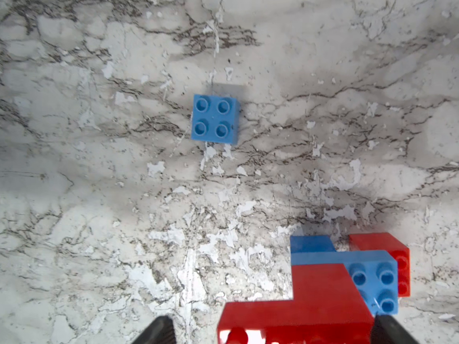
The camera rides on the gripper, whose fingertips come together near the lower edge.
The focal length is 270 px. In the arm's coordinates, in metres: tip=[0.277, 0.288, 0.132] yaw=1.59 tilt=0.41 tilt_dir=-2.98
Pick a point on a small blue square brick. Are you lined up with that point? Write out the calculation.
Small blue square brick: at (215, 110)
Spot straight below the gripper: (270, 306)
Error right in the image ≈ -0.046 m
Error up in the image ≈ 0.095 m
Image right, in the arm's axes = (cos(yaw), sin(yaw)) = (cos(1.59), sin(1.59)) = (-0.019, 1.000)
Image up, in the arm's axes = (-sin(yaw), cos(yaw)) = (-1.000, -0.019)
Move = error right × image right + error up × image up = -0.046 × (-0.019, 1.000) + 0.095 × (-1.000, -0.019) = (-0.094, -0.048) m
New position = tip + move = (0.277, 0.288) + (-0.094, -0.048) = (0.183, 0.240) m
Length of the move = √((-0.094)² + (-0.048)²) = 0.106 m
Lined up (within 0.02 m)? 0.106 ≥ 0.02, so no
